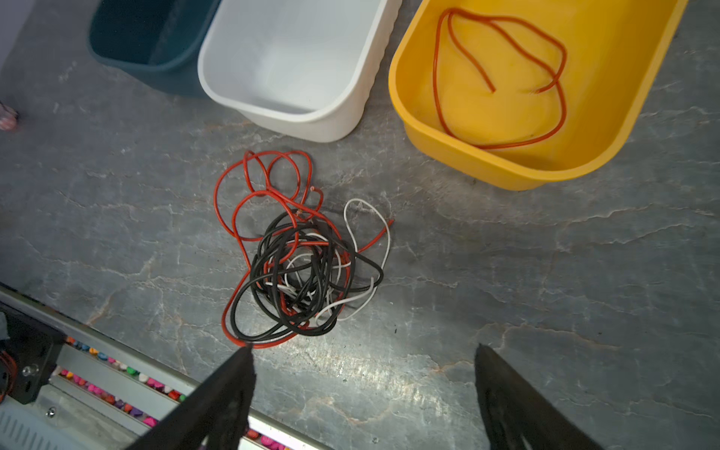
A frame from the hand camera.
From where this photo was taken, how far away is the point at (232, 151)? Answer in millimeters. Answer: 292 mm
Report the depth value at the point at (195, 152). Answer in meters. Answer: 0.302 m
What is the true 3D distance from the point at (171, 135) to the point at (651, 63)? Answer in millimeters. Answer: 452 mm
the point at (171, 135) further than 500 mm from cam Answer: No
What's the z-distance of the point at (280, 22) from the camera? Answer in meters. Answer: 0.301 m
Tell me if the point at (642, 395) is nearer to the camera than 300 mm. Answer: Yes
